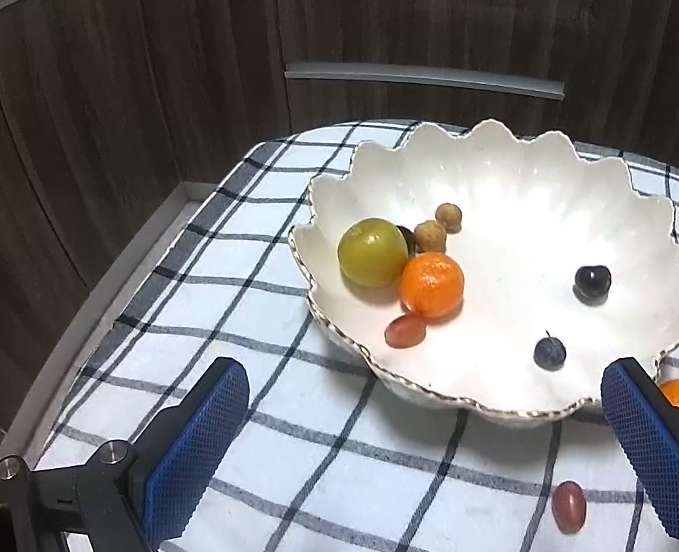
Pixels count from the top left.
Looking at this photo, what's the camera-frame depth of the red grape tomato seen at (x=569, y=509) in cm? I'd say 18.4 centimeters.
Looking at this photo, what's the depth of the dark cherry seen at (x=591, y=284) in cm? I'd say 27.6 centimeters.
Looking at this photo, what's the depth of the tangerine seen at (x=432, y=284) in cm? I'd say 27.8 centimeters.
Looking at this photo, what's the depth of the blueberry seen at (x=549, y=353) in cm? I'd say 25.0 centimeters.
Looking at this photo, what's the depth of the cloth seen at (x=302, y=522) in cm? I'd say 21.5 centimeters.
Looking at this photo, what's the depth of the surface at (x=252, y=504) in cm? I'd say 22.4 centimeters.
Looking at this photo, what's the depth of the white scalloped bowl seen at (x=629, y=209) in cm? Maybe 29.3 centimeters.
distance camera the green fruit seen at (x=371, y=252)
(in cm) Estimated at 28.5 centimeters.
